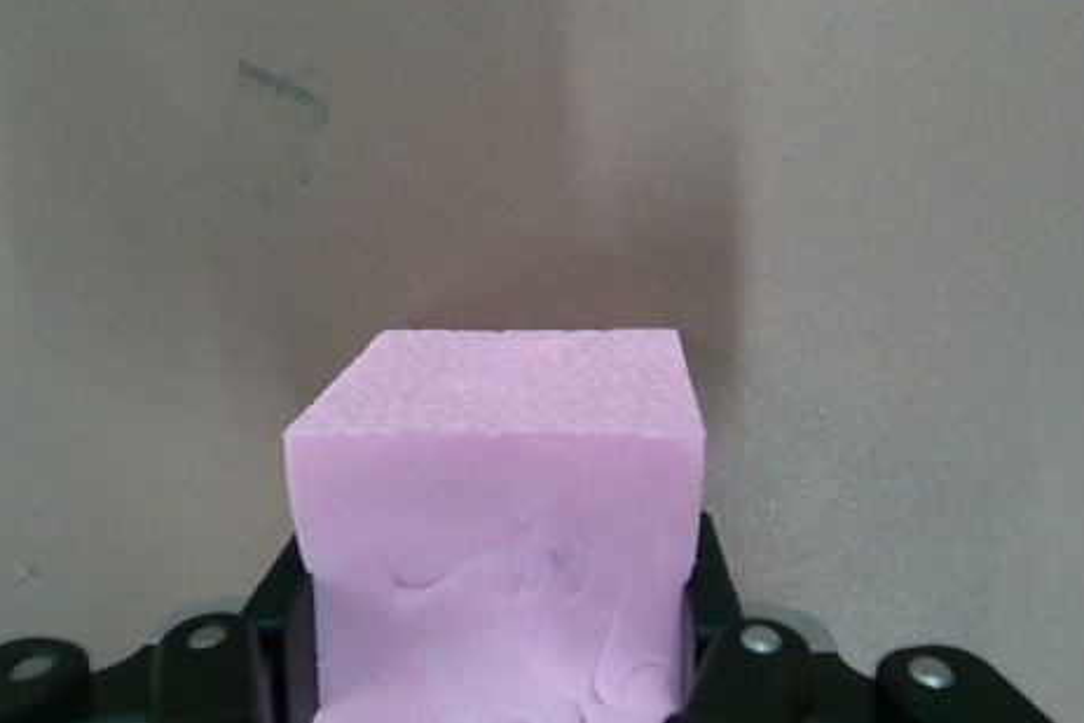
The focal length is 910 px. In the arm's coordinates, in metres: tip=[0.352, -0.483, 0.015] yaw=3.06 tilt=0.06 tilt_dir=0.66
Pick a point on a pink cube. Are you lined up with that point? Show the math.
Pink cube: pixel (502, 576)
Where the gripper would land: (507, 589)
Offset right in the image ≈ 0.003 m
Offset up in the image ≈ 0.019 m
Image right, in the arm's axes = (cos(yaw), sin(yaw)) = (cos(3.06), sin(3.06)) = (-0.997, 0.082)
Image up, in the arm's axes = (-sin(yaw), cos(yaw)) = (-0.082, -0.997)
Move = offset right × image right + offset up × image up = 0.003 × (-0.997, 0.082) + 0.019 × (-0.082, -0.997) = (-0.005, -0.019) m
Target = tip + move = (0.352, -0.483) + (-0.005, -0.019) = (0.347, -0.502) m
Length of the move = √((-0.005)² + (-0.019)²) = 0.01965 m
Lined up (within 0.02 m)? 0.01965 < 0.02, so yes
